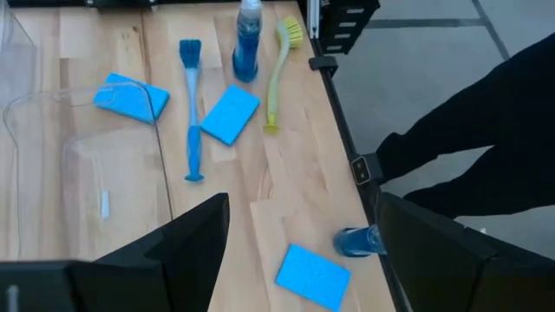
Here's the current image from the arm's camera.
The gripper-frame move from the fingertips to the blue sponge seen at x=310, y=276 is 3.6 cm to the right, 25.9 cm down and 24.5 cm forward.
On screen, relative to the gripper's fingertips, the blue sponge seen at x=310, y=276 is lower.
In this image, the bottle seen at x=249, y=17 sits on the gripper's left.
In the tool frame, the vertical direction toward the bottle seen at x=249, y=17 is up.
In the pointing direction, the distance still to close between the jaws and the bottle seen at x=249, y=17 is 36.6 cm.
